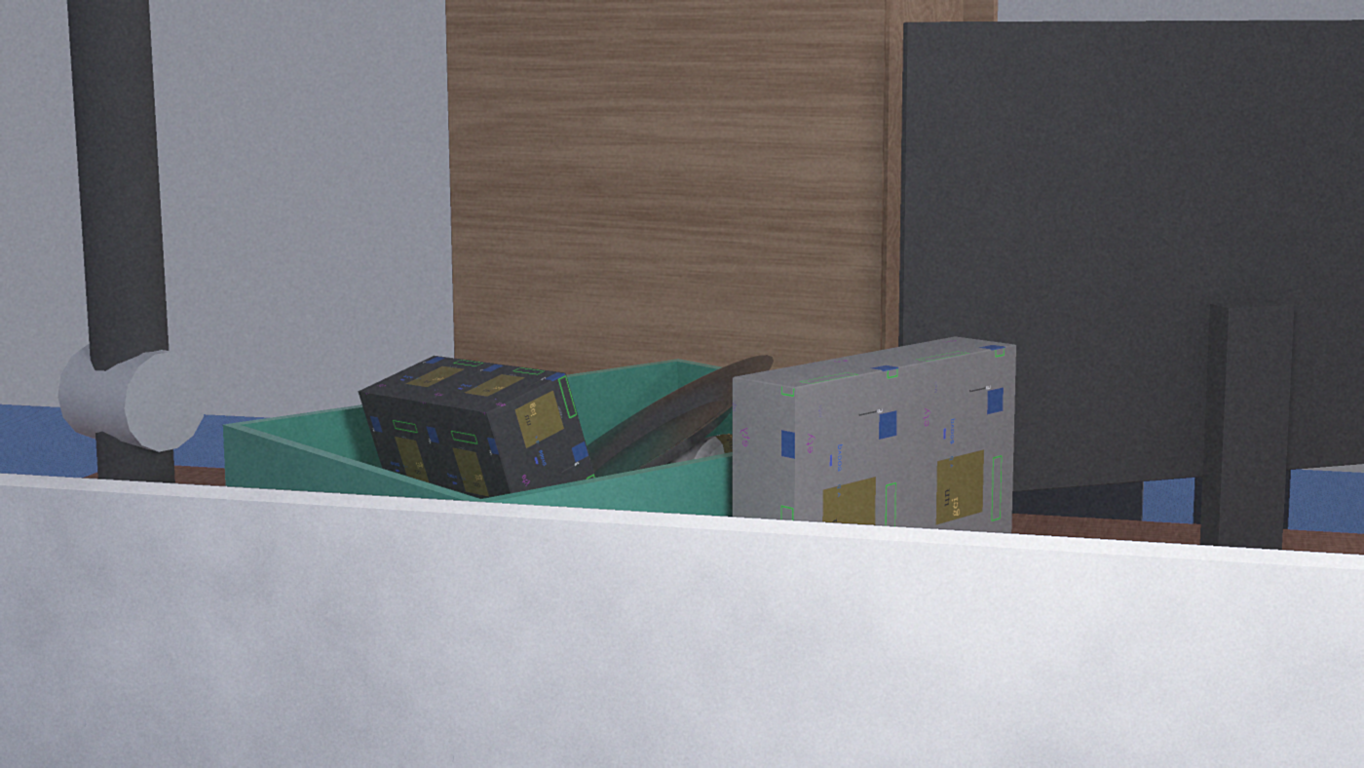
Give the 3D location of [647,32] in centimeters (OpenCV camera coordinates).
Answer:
(-3.0, -30.5, 173.2)

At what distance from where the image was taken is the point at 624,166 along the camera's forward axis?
69.45 inches

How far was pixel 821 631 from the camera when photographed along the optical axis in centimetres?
76.3

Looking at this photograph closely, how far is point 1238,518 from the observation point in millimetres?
1483

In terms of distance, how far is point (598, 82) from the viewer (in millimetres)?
1762

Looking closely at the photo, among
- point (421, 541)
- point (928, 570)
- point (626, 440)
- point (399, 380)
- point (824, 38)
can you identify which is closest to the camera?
point (928, 570)

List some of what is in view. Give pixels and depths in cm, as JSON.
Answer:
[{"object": "monitor", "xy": [1148, 245], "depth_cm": 145.2}, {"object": "plate", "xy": [671, 422], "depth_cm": 143.6}]

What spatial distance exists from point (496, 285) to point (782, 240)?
0.974ft

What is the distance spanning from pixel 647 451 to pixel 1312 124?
553mm

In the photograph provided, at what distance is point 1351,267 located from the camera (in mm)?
1507

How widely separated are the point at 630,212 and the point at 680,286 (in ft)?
0.261

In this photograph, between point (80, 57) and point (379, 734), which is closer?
point (379, 734)

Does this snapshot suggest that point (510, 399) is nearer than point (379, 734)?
No

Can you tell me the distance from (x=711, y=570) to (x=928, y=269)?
671 mm

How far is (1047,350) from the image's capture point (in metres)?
1.442

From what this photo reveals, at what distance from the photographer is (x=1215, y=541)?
1485mm

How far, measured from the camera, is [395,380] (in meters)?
1.335

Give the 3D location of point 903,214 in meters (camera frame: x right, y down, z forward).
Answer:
(0.155, -0.118, 1.393)
